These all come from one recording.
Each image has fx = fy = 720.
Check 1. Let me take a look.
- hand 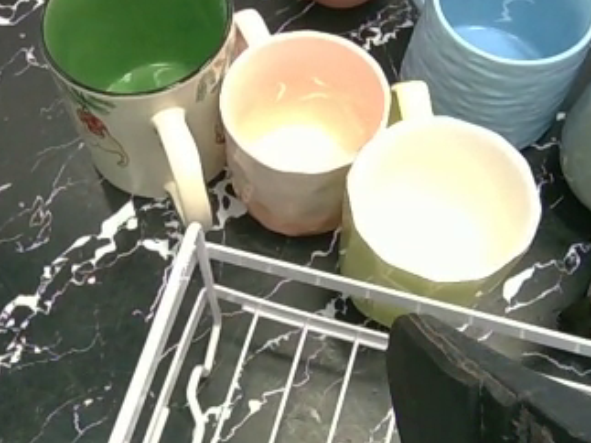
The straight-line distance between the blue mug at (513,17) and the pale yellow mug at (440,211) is 19cm.
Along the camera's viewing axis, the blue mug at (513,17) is 45cm out.
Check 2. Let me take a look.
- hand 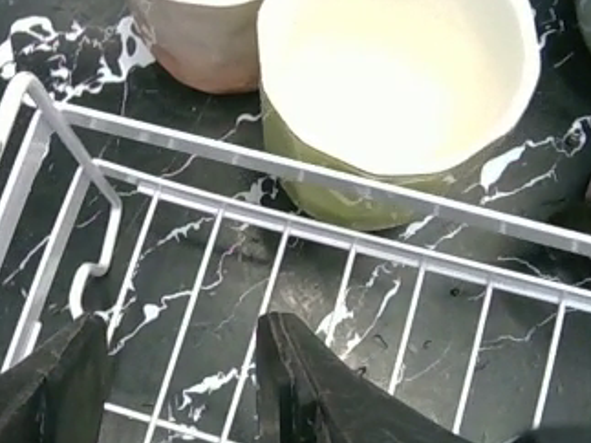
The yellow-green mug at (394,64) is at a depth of 22cm.
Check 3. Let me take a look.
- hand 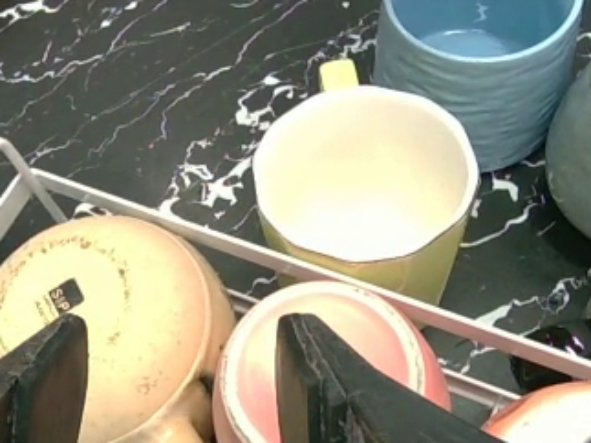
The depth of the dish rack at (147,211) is 28cm.
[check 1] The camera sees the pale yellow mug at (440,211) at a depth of 32cm.
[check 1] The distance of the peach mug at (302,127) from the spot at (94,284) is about 16cm.
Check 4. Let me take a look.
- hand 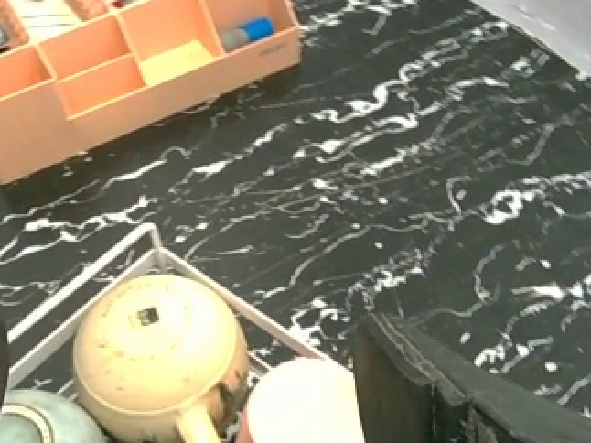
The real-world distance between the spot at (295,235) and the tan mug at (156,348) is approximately 24cm.
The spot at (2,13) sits 80cm from the camera.
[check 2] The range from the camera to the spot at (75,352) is 12cm.
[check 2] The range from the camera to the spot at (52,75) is 33cm.
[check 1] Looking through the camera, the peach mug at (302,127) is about 43cm away.
